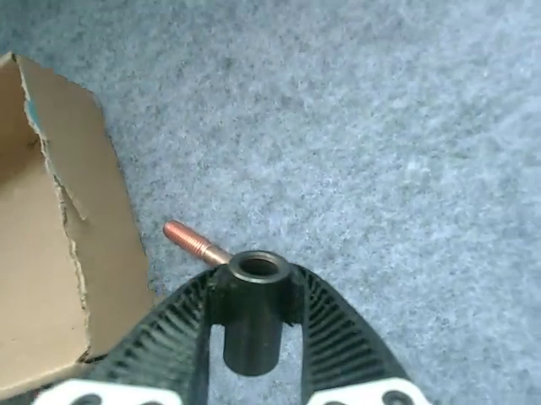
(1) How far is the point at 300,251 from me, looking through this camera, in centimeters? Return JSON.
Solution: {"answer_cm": 17.1}
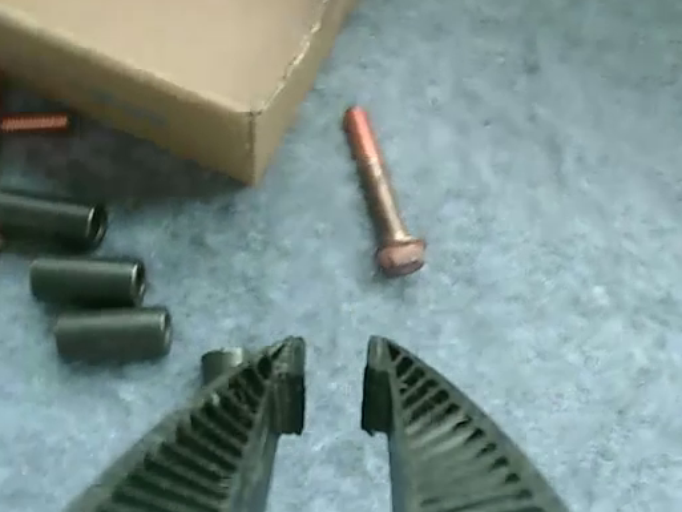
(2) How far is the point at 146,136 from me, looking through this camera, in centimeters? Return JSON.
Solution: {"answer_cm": 23.6}
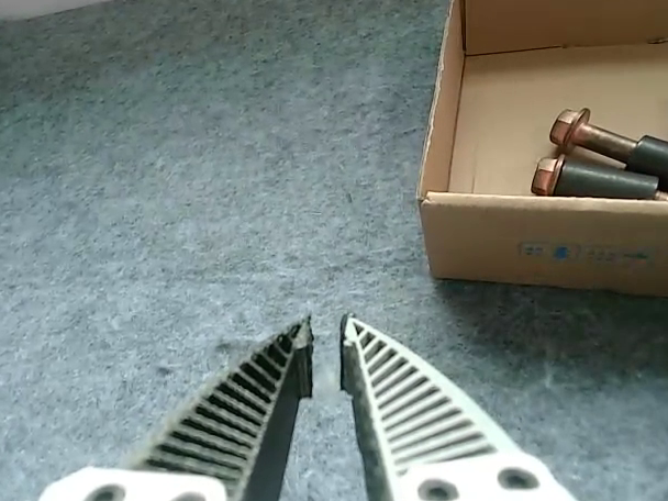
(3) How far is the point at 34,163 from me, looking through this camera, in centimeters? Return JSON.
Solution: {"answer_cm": 33.4}
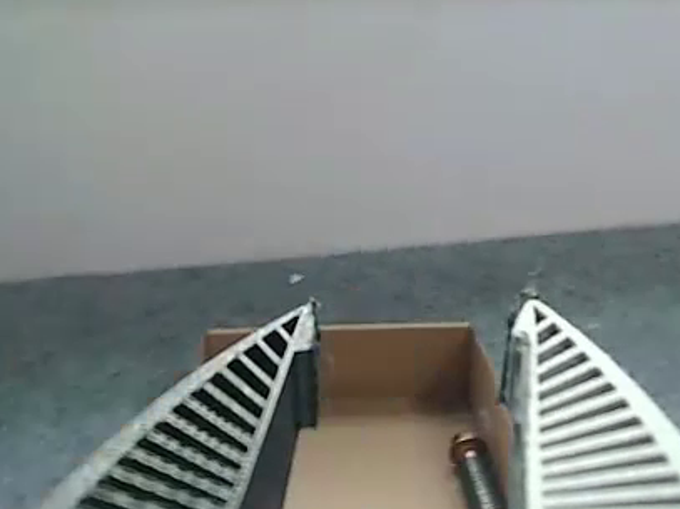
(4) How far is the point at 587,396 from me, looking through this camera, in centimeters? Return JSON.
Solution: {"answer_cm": 11.1}
